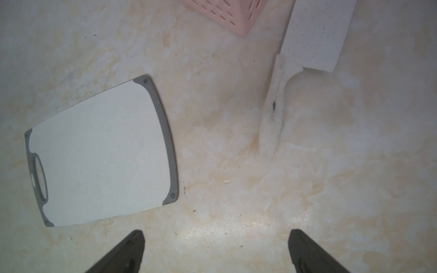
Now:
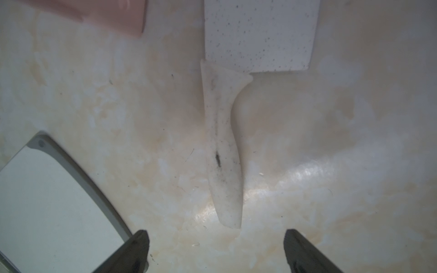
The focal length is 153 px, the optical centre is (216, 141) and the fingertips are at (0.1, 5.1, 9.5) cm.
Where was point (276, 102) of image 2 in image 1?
[311, 88]
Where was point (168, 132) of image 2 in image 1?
[238, 92]
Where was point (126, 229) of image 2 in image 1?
[174, 160]
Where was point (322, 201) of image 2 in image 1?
[328, 158]
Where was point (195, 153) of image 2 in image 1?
[251, 110]
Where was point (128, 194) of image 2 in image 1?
[189, 131]
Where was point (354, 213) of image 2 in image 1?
[348, 171]
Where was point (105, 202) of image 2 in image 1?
[169, 134]
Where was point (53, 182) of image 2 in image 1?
[135, 111]
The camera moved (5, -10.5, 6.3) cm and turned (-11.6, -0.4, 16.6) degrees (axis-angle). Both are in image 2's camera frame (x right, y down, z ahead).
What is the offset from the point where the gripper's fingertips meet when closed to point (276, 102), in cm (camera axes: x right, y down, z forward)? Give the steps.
In image 1: (311, 88)
Lens distortion: small
With the camera's turn undone = (311, 88) rotated by (11.6, 0.4, -16.6) degrees = (298, 21)
Parallax in y = 21 - 102 = -81 px
Pixels from centre = 21 - 141 = -120 px
Depth = (focal length * move down - pixels from centre * move ahead) / parallax = (153 * (-10.5) - (-120) * 6.3) / (-81) = (-1606.5 - (-756)) / (-81) = -850.5 / (-81) = 10.5 cm
Right of the camera ~ 4.1 cm
Down from the camera ~ -2.5 cm
From the fingertips = (right, down, depth) - fingertips = (4.1, -2.5, 10.5) - (0.1, 5.1, 9.5) = (4.0, -7.6, 1.0) cm
Between the fingers? no
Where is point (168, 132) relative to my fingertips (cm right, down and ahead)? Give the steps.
In image 1: (238, 92)
Lens distortion: small
With the camera's turn undone = (238, 92) rotated by (11.6, 0.4, -16.6) degrees = (220, 50)
Parallax in y = 50 - 132 = -82 px
Pixels from centre = 50 - 141 = -91 px
Depth = (focal length * move down - pixels from centre * move ahead) / parallax = (153 * (-10.5) - (-91) * 6.3) / (-82) = (-1606.5 - (-573.3)) / (-82) = -1033.2 / (-82) = 12.6 cm
Right of the camera = (x - centre x) * depth / focal length = (168 - 216) * 12.6 / 153 = -4.0 cm
Down from the camera = (y - centre y) * depth / focal length = (132 - 141) * 12.6 / 153 = -0.7 cm
From the fingertips = (right, down, depth) - fingertips = (-4.0, -0.7, 12.6) - (0.1, 5.1, 9.5) = (-4.1, -5.8, 3.1) cm
Between the fingers? no
